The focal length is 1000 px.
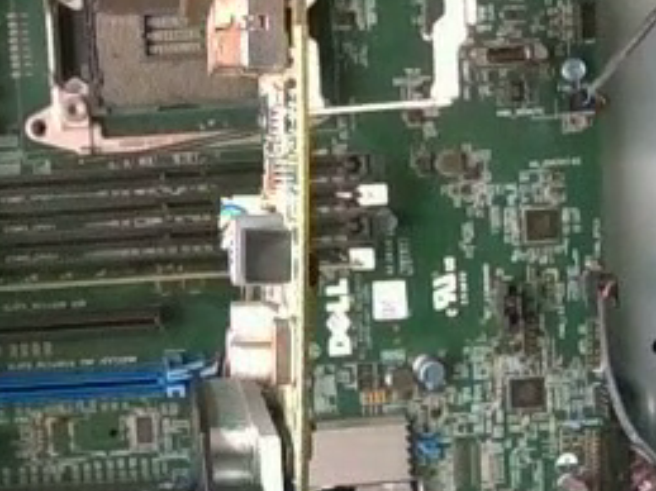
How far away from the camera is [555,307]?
0.36m

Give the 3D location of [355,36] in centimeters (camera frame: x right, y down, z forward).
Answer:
(0.9, -7.1, 34.2)

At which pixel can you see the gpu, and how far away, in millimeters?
(246,464), 142 millimeters

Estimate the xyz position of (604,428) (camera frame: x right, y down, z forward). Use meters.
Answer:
(0.095, 0.064, 0.366)

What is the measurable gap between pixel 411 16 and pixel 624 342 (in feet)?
0.47

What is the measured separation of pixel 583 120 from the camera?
35.3 cm

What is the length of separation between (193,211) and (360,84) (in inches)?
2.81

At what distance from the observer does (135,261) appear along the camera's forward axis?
0.34m

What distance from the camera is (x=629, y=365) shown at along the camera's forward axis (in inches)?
15.01

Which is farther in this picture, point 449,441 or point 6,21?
point 449,441

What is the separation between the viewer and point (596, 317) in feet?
1.19

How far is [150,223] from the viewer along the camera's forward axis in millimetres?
336

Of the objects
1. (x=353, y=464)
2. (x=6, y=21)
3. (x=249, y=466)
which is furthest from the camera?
(x=353, y=464)

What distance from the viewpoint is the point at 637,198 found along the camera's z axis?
0.38 m

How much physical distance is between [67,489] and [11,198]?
4.09 inches

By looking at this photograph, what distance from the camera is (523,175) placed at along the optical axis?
1.160 feet

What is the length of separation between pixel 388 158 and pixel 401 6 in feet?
0.17

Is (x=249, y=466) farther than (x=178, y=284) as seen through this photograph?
No
